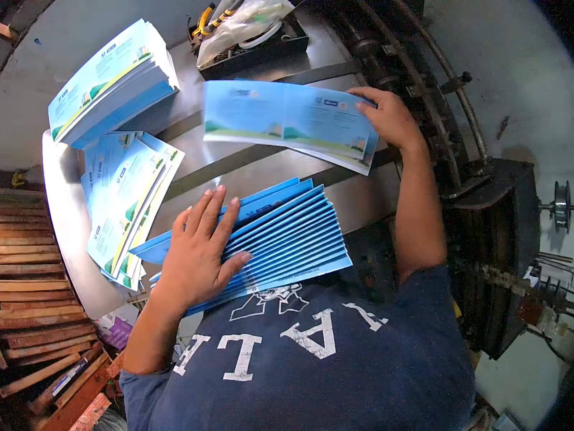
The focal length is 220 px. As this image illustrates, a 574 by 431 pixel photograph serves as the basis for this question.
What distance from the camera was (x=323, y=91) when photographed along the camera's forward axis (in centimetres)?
32.9

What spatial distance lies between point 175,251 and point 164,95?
33.4 centimetres

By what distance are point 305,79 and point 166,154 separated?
1.065 ft

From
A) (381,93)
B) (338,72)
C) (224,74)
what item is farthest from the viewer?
(338,72)

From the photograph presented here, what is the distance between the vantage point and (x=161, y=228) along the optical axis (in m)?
0.41

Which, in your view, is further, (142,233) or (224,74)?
(142,233)

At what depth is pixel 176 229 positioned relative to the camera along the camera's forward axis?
28.6 cm

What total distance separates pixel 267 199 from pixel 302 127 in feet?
0.51

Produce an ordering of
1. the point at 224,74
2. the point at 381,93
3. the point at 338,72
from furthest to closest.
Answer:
the point at 338,72 > the point at 224,74 > the point at 381,93

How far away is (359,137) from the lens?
0.37 metres

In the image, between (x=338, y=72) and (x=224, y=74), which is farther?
(x=338, y=72)

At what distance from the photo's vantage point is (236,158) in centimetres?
40.0

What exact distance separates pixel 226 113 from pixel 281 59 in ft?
0.57

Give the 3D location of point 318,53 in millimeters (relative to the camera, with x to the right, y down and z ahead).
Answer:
(76, -352, 386)

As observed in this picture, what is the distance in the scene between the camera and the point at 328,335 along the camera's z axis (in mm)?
196

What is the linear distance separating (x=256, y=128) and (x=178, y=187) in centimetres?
19.2

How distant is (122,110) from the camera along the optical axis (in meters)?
0.34

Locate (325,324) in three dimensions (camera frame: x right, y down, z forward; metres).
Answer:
(0.042, 0.115, 0.211)

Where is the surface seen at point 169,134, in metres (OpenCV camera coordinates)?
(-0.242, -0.171, 0.394)

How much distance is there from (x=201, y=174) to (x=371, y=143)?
331 mm

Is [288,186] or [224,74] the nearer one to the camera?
[288,186]

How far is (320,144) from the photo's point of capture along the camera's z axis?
1.273 feet

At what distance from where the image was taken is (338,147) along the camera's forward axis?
386mm
